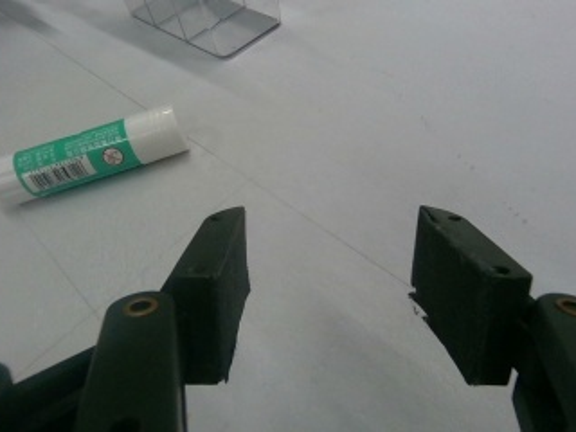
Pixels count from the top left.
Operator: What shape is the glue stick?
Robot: The glue stick is a cylinder.
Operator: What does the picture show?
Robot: It shows an open dark gripper over a white surface, with a green-and-white glue stick and part of a clear plastic holder nearby.
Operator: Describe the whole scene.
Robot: Two dark gripper fingers reach in from the bottom over a white surface marked with thin lines. A white tube with a green label lies on the left, and part of a clear plastic holder is visible at the top.
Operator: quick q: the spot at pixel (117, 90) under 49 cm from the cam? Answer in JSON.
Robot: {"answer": true}
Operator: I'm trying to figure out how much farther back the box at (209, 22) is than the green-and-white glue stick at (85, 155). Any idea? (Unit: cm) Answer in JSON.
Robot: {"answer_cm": 10.1}
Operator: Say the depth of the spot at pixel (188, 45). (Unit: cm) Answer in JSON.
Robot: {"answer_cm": 28.4}
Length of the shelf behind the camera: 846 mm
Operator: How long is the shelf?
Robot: 846 mm
